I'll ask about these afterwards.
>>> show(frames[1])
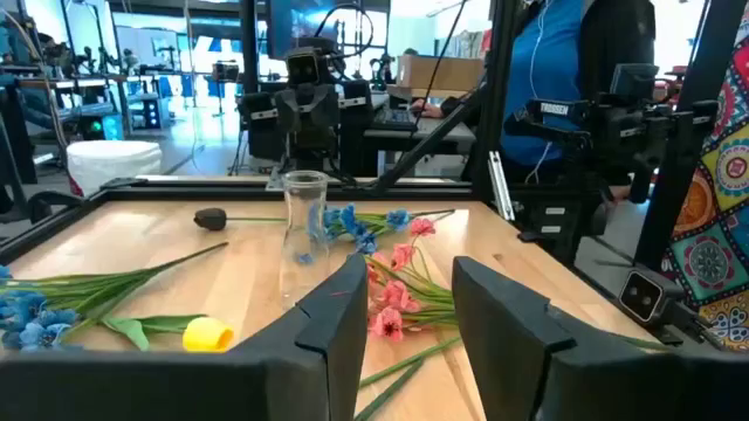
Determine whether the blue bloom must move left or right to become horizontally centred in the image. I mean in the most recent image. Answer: right
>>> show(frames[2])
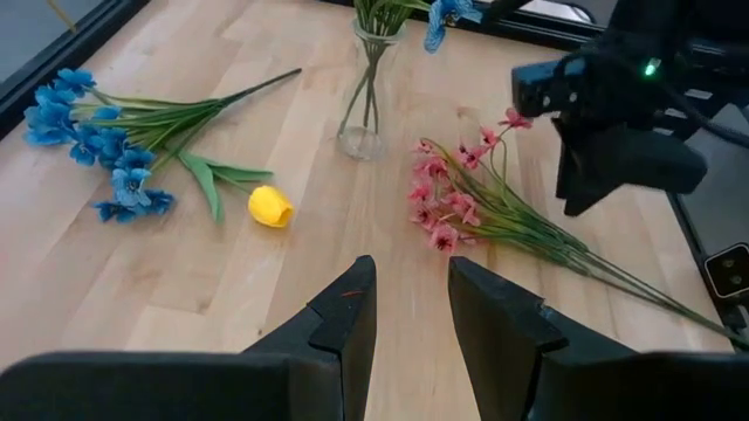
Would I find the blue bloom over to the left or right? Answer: left
